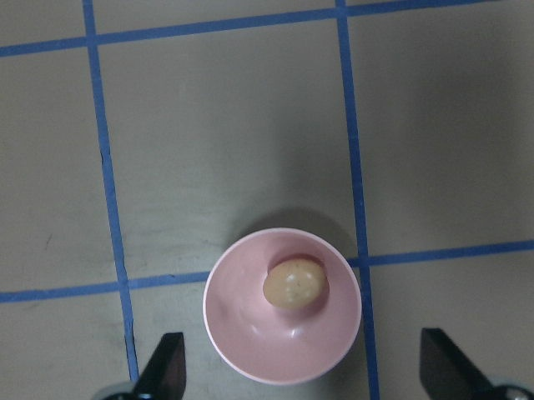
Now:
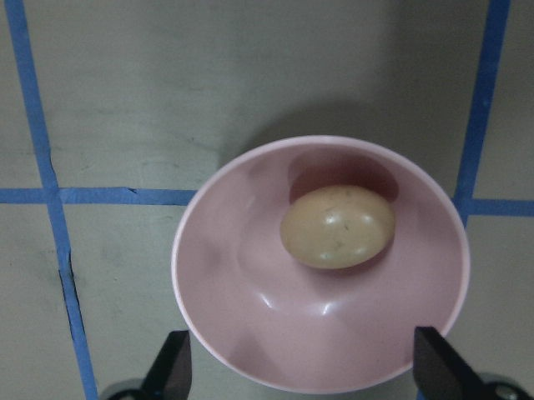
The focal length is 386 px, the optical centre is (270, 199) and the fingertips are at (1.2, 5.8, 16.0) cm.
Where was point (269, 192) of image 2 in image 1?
[254, 267]
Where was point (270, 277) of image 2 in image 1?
[259, 318]
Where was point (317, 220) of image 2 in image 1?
[282, 281]
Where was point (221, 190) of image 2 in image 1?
[226, 265]
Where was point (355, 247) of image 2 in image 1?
[305, 294]
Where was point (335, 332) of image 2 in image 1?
[298, 345]
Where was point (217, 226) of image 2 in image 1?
[225, 289]
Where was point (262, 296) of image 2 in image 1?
[255, 330]
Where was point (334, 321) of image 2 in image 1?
[297, 340]
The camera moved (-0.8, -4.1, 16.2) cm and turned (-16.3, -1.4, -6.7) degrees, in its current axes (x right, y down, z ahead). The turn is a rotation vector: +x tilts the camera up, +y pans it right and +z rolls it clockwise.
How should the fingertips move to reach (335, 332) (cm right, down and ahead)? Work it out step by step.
In image 1: (298, 345)
Lens distortion: small
Without the rotation = (298, 345) rotated by (16.3, 1.4, 6.7) degrees = (295, 232)
Disparity in y = 232 − 332 = -100 px
Pixels from centre = 232 − 199 = 33 px
Depth = (focal length × move down − pixels from centre × move ahead) / disparity = (386 × (-4.1) − 33 × 16.2) / (-100) = (-1582.6 − 534.6) / (-100) = -2117.2 / (-100) = 21.2 cm
Right of the camera = (x − centre x) × depth / focal length = (335 − 270) × 21.2 / 386 = 3.6 cm
Down from the camera = (y − centre y) × depth / focal length = (332 − 199) × 21.2 / 386 = 7.3 cm
Offset = (right, down, depth) − fingertips = (3.6, 7.3, 21.2) − (1.2, 5.8, 16.0) = (2.4, 1.5, 5.2) cm
Would closing now pinch that exact spot? no
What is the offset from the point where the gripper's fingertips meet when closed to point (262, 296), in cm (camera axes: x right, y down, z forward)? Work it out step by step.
In image 1: (255, 330)
Lens distortion: small
Without the rotation = (255, 330) rotated by (16.3, 1.4, 6.7) degrees = (257, 214)
Disparity in y = 214 − 296 = -82 px
Pixels from centre = 214 − 199 = 15 px
Depth = (focal length × move down − pixels from centre × move ahead) / disparity = (386 × (-4.1) − 15 × 16.2) / (-82) = (-1582.6 − 243) / (-82) = -1825.6 / (-82) = 22.3 cm
Right of the camera = (x − centre x) × depth / focal length = (262 − 270) × 22.3 / 386 = -0.5 cm
Down from the camera = (y − centre y) × depth / focal length = (296 − 199) × 22.3 / 386 = 5.6 cm
Offset = (right, down, depth) − fingertips = (-0.5, 5.6, 22.3) − (1.2, 5.8, 16.0) = (-1.7, -0.2, 6.3) cm
Would closing now pinch that exact spot? no
